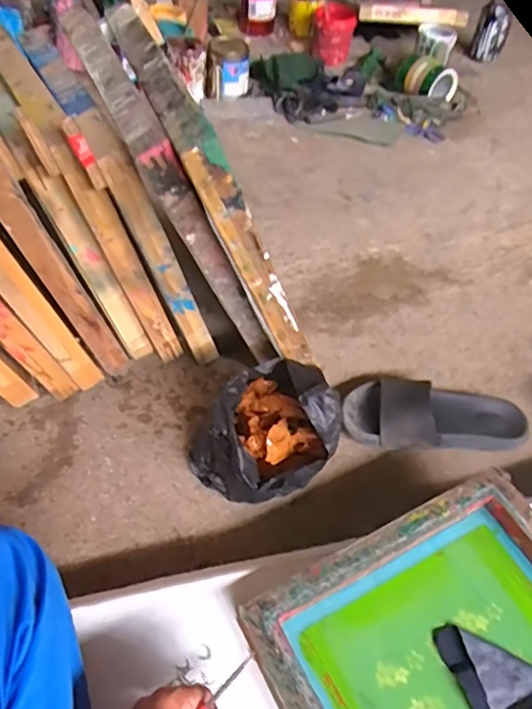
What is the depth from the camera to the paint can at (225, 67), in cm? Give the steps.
Edges: (227, 36), (227, 98)
True size across the view: about 15.9 cm
Size in the image = 98 - 36 = 62 px
Focal length: about 570 px
Depth = focal length * true size / size in the image = 570 * 15.9 / 62 = 146.2 cm
